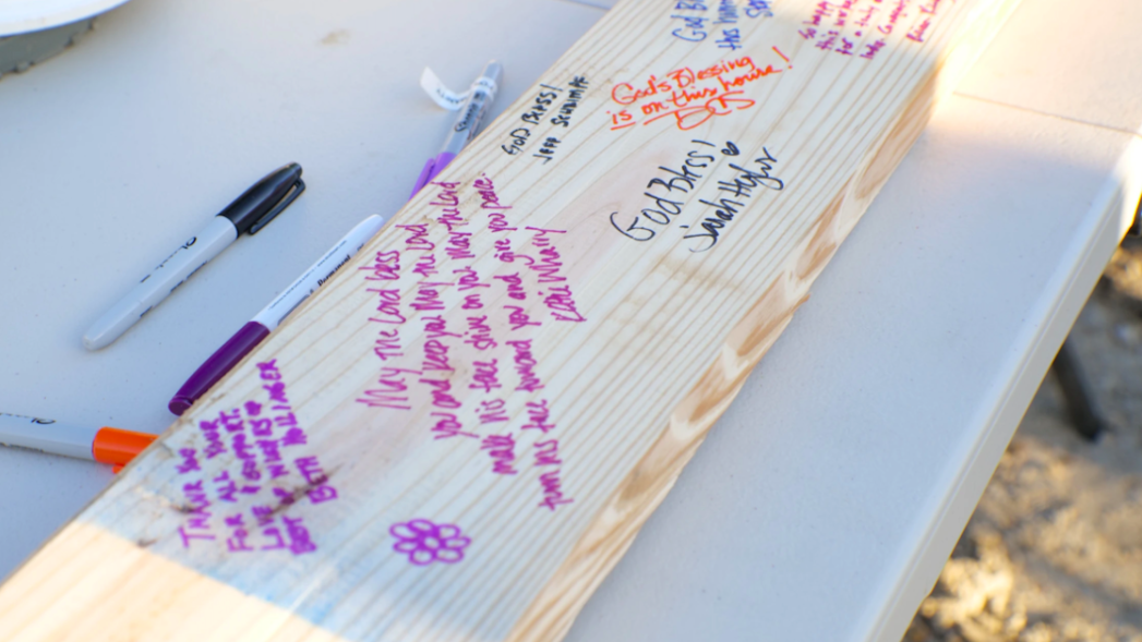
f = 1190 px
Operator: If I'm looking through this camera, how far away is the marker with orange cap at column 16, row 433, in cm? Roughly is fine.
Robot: 47
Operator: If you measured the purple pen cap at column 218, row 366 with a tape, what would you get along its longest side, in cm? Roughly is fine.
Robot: 5
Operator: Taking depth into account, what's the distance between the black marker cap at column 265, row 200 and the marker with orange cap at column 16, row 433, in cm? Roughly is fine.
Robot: 16
